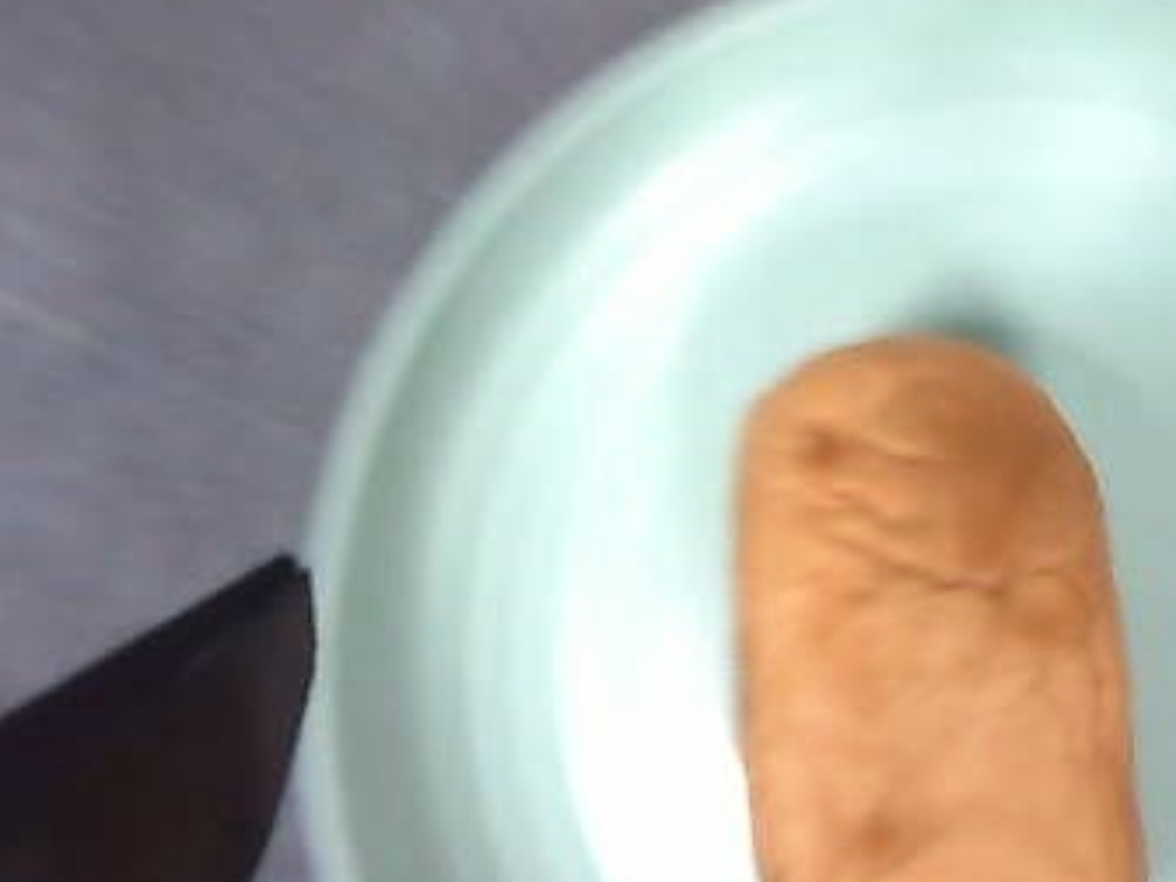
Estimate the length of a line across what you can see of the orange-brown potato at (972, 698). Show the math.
True span ≈ 4.8 cm
Endpoints: (736, 719), (1127, 685)
Span in pixels = √((1127 − 736)² + (719 − 685)²) = 392 px
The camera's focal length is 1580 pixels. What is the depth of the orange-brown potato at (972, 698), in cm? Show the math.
Distance = focal length × true span ÷ span in pixels = 1580 × 4.8 ÷ 392 = 19.3 cm
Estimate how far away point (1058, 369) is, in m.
0.239
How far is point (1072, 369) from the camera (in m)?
0.239
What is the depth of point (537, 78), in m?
0.271
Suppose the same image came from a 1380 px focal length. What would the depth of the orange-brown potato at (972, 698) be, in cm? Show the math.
Distance = focal length × true span ÷ span in pixels = 1380 × 4.8 ÷ 392 = 16.9 cm
